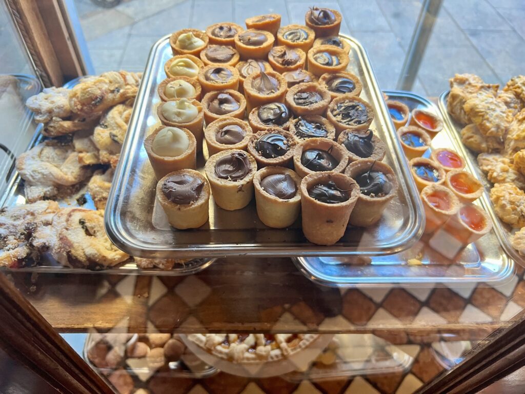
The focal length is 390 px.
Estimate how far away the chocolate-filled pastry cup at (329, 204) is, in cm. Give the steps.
Endpoints: (329, 171), (328, 246)
Physical span ≈ 6.2 cm
Apparent span = √((329 − 328)² + (246 − 171)²) = 75 px
Depth = focal length × physical span ÷ apparent span = 390 × 6.2 ÷ 75 = 32.2 cm
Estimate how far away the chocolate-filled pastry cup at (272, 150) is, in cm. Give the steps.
Endpoints: (247, 143), (297, 143)
Physical span ≈ 4.7 cm
Apparent span = 297 − 247 = 50 px
Depth = focal length × physical span ÷ apparent span = 390 × 4.7 ÷ 50 = 36.7 cm
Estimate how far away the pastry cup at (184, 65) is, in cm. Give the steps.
Endpoints: (164, 65), (203, 67)
Physical span ≈ 4.6 cm
Apparent span = √((203 − 164)² + (67 − 65)²) = 39 px
Depth = focal length × physical span ÷ apparent span = 390 × 4.6 ÷ 39 = 46.0 cm
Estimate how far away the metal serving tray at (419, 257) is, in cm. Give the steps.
Endpoints: (293, 260), (514, 262)
Physical span ≈ 22.2 cm
Apparent span = √((514 − 293)² + (262 − 260)²) = 221 px
Depth = focal length × physical span ÷ apparent span = 390 × 22.2 ÷ 221 = 39.2 cm
